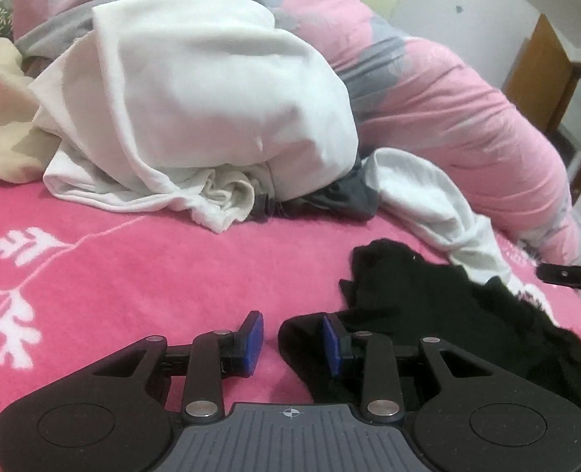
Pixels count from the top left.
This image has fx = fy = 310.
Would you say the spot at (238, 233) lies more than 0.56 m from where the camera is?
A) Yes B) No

B

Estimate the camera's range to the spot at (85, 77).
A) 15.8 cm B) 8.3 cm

A

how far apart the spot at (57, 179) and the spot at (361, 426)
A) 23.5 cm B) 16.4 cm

A

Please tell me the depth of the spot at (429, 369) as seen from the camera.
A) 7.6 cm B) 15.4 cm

A

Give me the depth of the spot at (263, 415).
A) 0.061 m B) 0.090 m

A

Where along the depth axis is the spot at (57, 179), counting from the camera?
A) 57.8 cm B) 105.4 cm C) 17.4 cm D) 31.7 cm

C

